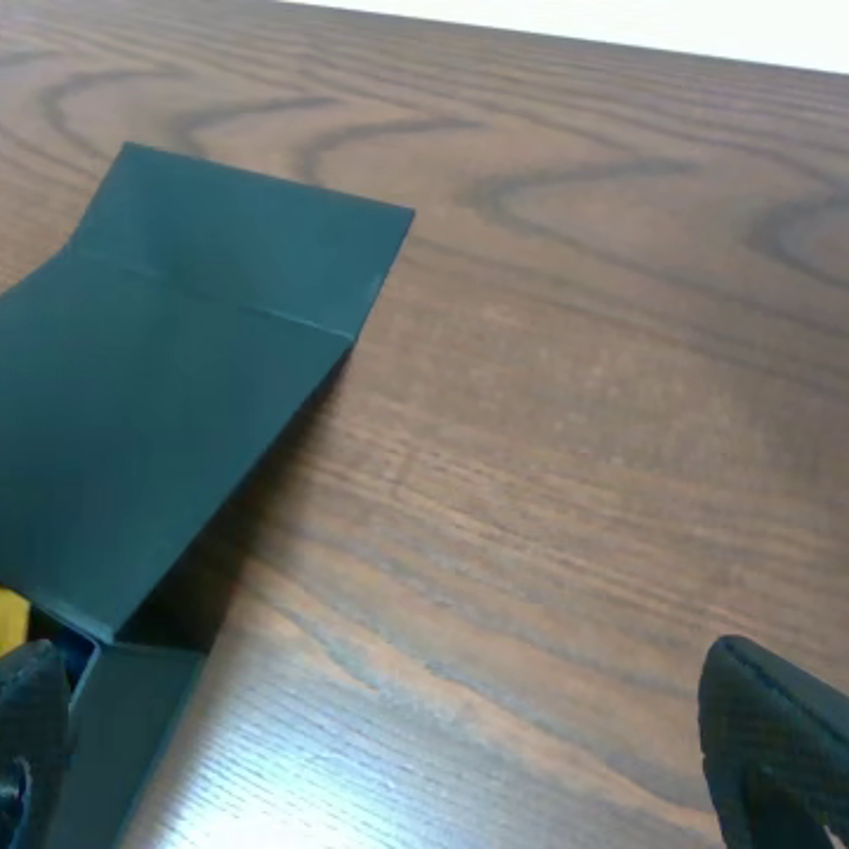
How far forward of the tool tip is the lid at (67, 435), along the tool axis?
~24.6 cm
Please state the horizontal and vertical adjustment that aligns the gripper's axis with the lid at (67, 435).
Left by 14.3 cm, then down by 8.2 cm
